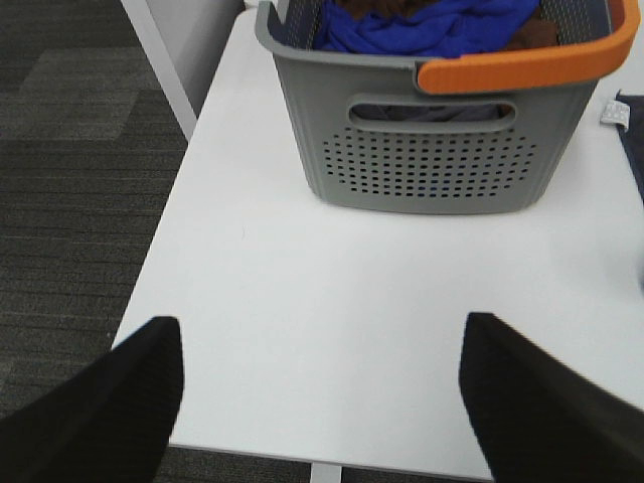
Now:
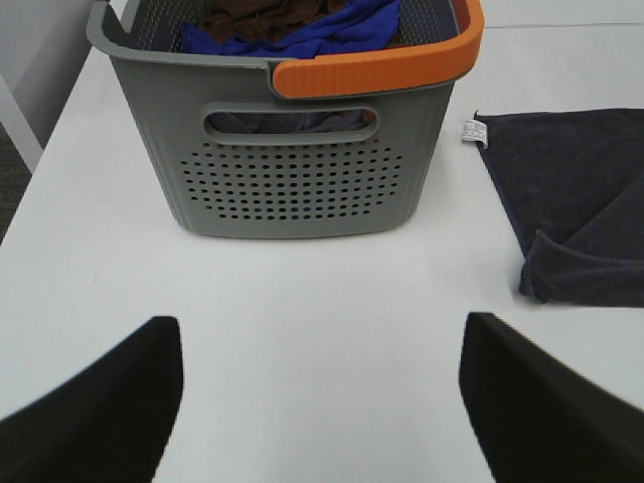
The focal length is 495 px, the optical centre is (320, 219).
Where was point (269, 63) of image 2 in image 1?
[415, 63]
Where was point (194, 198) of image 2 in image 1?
[330, 173]
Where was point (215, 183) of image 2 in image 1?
[351, 161]
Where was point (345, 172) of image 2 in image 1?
[476, 158]
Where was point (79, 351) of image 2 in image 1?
[233, 297]
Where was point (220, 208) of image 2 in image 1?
[353, 183]
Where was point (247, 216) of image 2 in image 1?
[376, 191]
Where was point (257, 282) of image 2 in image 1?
[381, 252]
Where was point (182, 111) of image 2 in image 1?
[331, 101]
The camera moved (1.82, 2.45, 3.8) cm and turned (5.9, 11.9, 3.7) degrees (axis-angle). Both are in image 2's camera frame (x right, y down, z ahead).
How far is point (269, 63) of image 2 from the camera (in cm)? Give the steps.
Same point in image 1: (415, 63)
Lens distortion: small
Without the rotation = (415, 63) rotated by (-5.9, -11.9, -3.7) degrees = (302, 117)
Parallax in y = 117 - 63 = 54 px
Pixels from centre = 117 - 219 = -102 px
Depth = (focal length * move down - pixels from centre * move ahead) / parallax = (495 * 2.45 - (-102) * 3.8) / 54 = (1212.75 - (-387.6)) / 54 = 1600.35 / 54 = 29.6 cm
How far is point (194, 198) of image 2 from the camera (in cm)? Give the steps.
Same point in image 1: (330, 173)
Lens distortion: small
Without the rotation = (330, 173) rotated by (-5.9, -11.9, -3.7) degrees = (225, 227)
Parallax in x = 225 - 194 = 31 px
Pixels from centre = 225 - 320 = -95 px
Depth = (focal length * move right - pixels from centre * move ahead) / parallax = (495 * 1.82 - (-95) * 3.8) / 31 = (900.9 - (-361)) / 31 = 1261.9 / 31 = 40.7 cm
